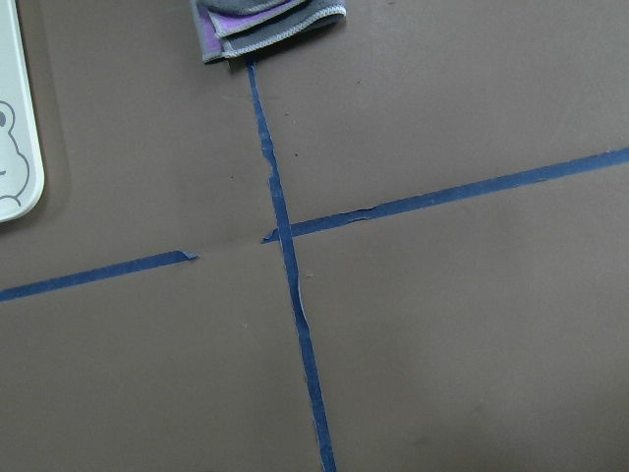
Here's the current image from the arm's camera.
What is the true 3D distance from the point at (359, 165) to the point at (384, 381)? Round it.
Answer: 6 inches
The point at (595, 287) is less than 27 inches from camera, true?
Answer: yes
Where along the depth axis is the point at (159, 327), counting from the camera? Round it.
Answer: 15 inches
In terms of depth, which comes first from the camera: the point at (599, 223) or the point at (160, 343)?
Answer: the point at (599, 223)
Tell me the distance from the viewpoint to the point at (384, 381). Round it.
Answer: 13 inches
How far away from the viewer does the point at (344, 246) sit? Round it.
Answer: 14 inches
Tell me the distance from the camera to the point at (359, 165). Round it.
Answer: 14 inches
